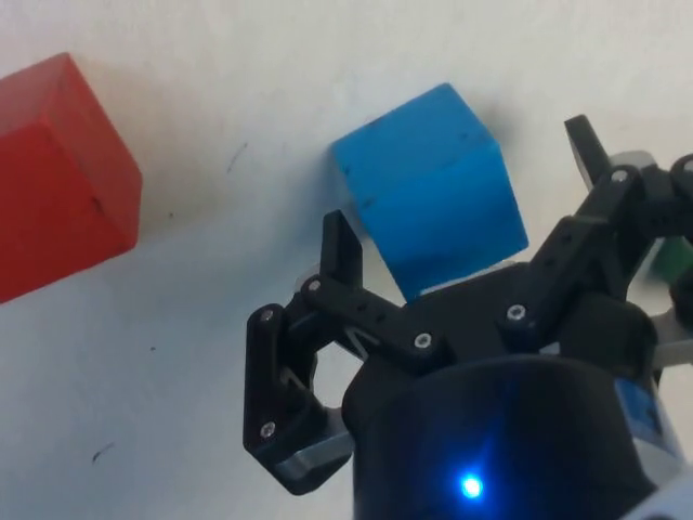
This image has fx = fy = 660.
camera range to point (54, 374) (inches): 12
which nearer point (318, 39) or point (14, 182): point (14, 182)
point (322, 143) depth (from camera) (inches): 10
